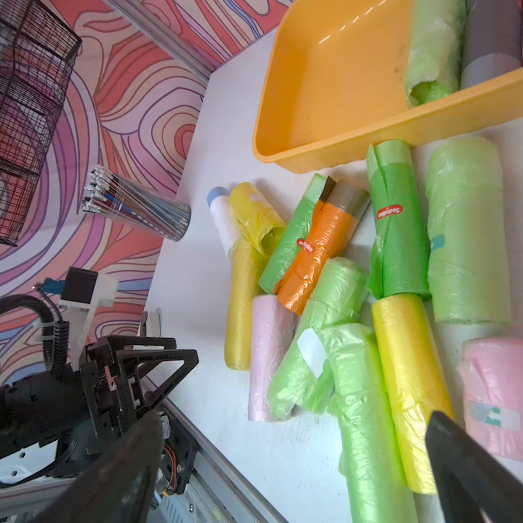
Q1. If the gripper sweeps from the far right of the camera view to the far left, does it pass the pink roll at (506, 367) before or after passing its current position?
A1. Before.

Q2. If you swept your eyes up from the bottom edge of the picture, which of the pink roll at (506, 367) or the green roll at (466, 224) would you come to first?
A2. The pink roll.

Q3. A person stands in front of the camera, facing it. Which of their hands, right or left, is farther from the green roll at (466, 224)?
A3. Right.

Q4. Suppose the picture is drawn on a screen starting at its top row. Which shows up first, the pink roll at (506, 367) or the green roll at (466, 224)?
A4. The green roll.

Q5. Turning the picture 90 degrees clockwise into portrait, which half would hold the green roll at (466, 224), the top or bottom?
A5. Bottom.

